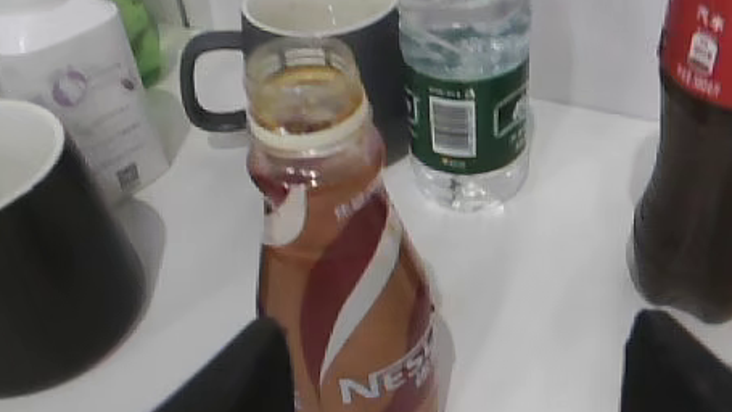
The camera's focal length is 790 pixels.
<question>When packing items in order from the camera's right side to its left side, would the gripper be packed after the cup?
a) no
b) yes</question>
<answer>a</answer>
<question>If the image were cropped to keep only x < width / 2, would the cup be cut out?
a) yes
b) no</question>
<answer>b</answer>
